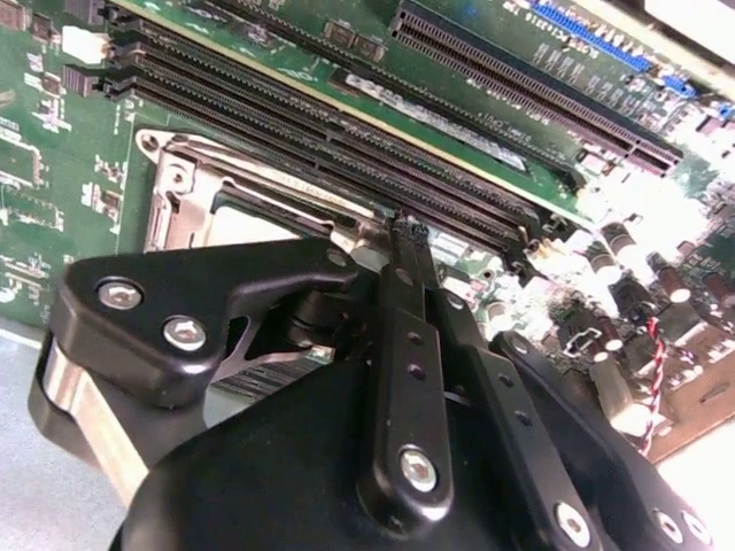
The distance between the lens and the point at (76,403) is three inches.
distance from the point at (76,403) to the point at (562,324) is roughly six inches
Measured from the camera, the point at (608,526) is three inches away.
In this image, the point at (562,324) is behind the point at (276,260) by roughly three inches.
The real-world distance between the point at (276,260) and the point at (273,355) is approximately one inch.
